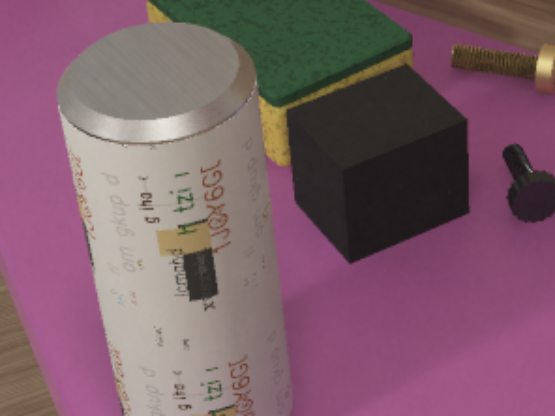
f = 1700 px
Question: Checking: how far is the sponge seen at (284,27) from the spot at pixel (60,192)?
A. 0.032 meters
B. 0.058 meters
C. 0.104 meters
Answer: C. 0.104 meters

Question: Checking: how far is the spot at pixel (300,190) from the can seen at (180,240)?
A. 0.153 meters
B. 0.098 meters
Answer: A. 0.153 meters

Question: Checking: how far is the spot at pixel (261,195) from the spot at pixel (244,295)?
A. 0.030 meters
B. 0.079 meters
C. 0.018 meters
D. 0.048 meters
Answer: A. 0.030 meters

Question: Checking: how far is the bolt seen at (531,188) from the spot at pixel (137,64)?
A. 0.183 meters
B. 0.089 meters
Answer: A. 0.183 meters

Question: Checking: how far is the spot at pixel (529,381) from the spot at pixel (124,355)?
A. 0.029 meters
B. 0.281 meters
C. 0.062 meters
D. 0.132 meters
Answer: D. 0.132 meters

